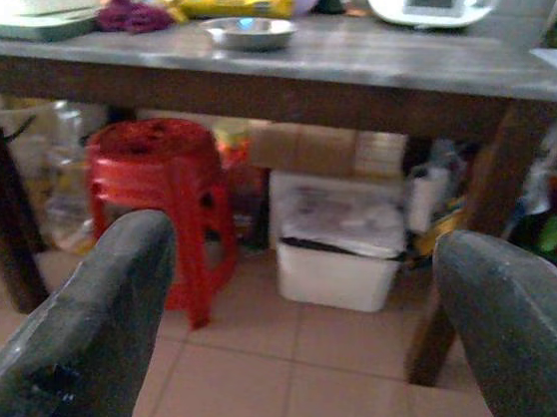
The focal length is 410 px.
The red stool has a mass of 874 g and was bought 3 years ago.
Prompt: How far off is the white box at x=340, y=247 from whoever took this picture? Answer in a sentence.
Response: Looking through the camera, the white box at x=340, y=247 is about 101 centimeters away.

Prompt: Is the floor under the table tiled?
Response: Yes, the floor is covered in tiles.

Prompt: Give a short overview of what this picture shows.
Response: A table with dark wooden legs and a grey top stands on a tiled floor, with various items on it. Underneath are a red stool, a white container and other stored goods. Two dark gripper fingers reach in from the lower corners.

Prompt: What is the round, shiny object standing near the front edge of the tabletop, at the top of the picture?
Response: It is a shallow metal bowl.

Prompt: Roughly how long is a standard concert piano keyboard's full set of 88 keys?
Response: It is roughly 1.2 metres long.

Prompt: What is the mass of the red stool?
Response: The red stool has a mass of 874 g.

